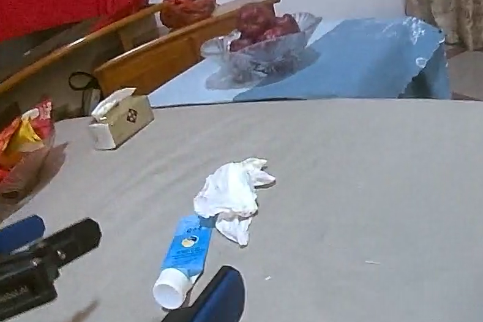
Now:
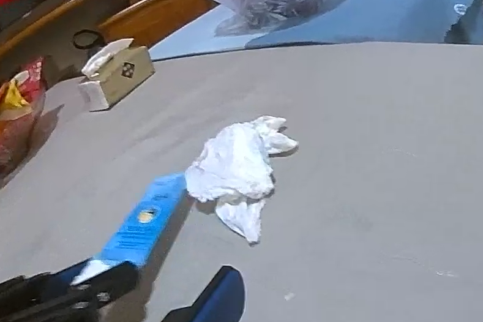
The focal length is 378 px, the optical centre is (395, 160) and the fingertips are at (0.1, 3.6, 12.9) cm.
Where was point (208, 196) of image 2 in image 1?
[210, 214]
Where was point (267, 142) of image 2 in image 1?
[253, 177]
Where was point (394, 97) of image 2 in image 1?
[351, 144]
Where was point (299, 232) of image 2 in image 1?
[277, 239]
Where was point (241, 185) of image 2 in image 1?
[235, 206]
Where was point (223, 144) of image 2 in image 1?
[220, 178]
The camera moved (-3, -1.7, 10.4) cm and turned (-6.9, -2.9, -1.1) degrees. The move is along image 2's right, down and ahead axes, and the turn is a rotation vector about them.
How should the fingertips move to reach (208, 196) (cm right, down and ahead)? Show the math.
Same point in image 1: (210, 214)
Lens distortion: too large to triangulate
Estimated depth ≈ 24.7 cm
Right of the camera ≈ -13.5 cm
Down from the camera ≈ 2.6 cm
From the fingertips = (right, down, depth) - fingertips = (-13.5, 2.6, 24.7) - (0.1, 3.6, 12.9) = (-13.6, -1.0, 11.8) cm
Between the fingers? no
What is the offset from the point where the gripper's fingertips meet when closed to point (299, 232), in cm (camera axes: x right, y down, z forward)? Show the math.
Same point in image 1: (277, 239)
Lens distortion: small
Without the rotation = (277, 239) rotated by (6.9, 2.9, 1.1) degrees = (299, 190)
Shift in y = 190 - 232 = -42 px
Pixels from centre = 190 - 160 = 30 px
Depth = (focal length * move down - pixels from centre * move ahead) / shift = (378 * (-1.7) - 30 * 10.4) / (-42) = (-642.6 - 312) / (-42) = -954.6 / (-42) = 22.7 cm
Right of the camera ≈ -6.0 cm
Down from the camera ≈ 4.5 cm
From the fingertips = (right, down, depth) - fingertips = (-6.0, 4.5, 22.7) - (0.1, 3.6, 12.9) = (-6.1, 0.9, 9.8) cm
Between the fingers? no
